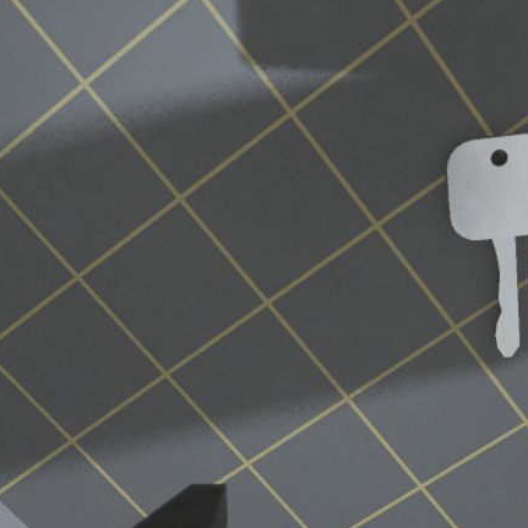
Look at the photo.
The straight-line distance between the gripper tips and the key is 0.08 m.
Depth-wise, along the approach, the spot at pixel 222,482 lies in front of the fingers by 0.07 m.
I need to move sideways to line up with the spot at pixel 222,482, and the move is 0.04 m to the left.
